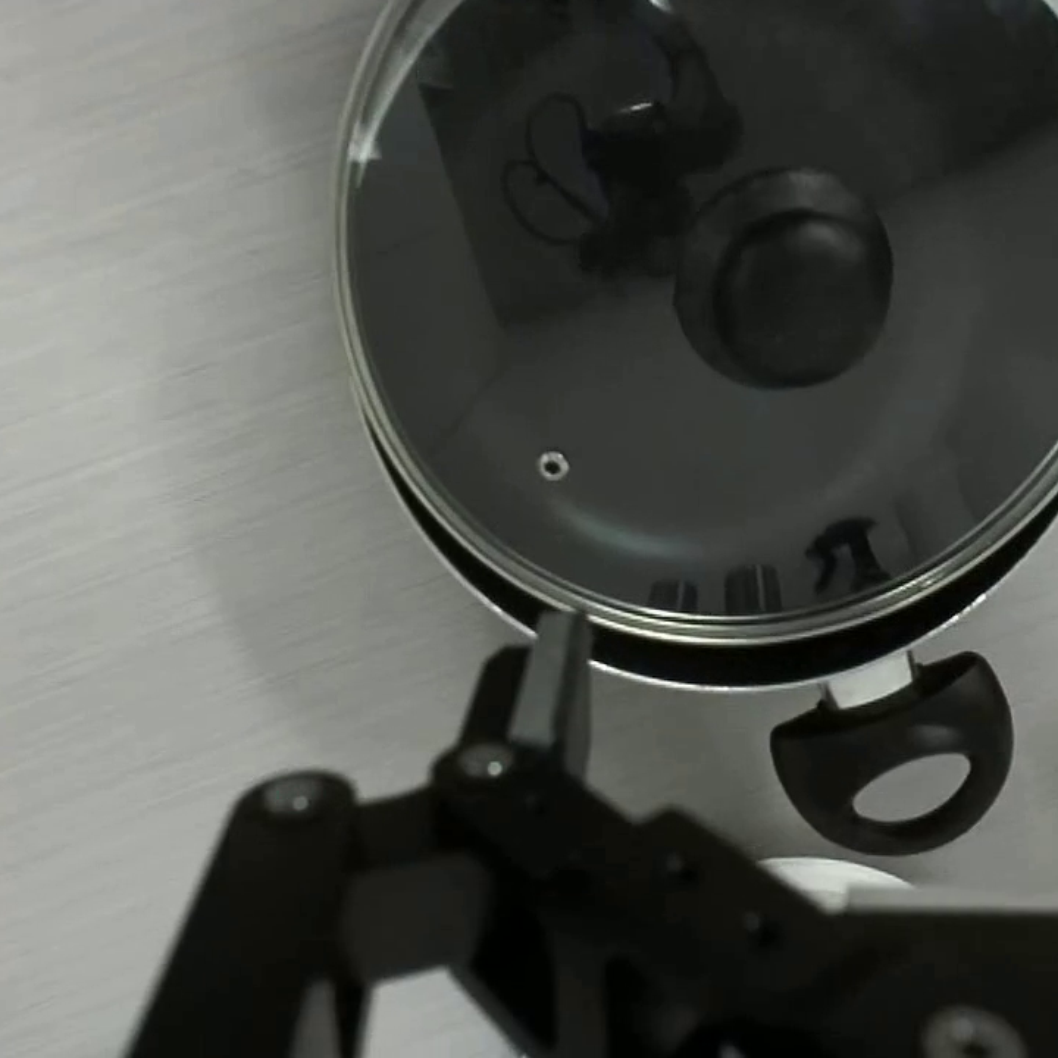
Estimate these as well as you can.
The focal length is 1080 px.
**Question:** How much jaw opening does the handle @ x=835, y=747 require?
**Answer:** approx. 0.084 m

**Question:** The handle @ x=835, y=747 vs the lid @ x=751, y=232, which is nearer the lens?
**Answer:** the lid

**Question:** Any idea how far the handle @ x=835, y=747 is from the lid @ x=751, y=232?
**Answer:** approx. 0.191 m

